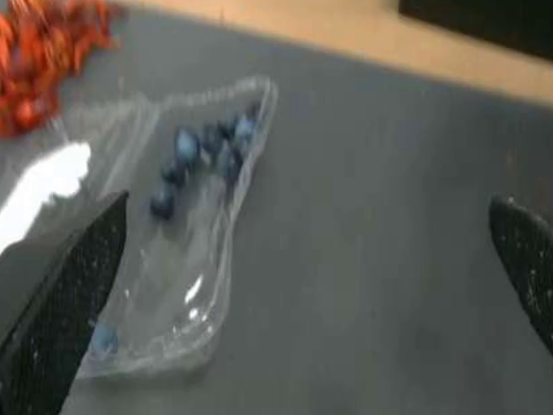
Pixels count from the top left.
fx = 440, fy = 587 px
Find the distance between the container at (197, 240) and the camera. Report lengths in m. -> 0.300
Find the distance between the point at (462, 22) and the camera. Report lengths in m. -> 0.497
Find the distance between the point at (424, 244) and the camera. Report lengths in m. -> 0.297
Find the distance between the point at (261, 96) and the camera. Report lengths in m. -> 0.414
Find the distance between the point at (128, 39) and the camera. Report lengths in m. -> 0.494
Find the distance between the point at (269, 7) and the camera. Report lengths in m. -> 0.547
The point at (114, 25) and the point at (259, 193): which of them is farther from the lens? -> point at (114, 25)
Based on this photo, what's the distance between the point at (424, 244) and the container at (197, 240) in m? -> 0.154
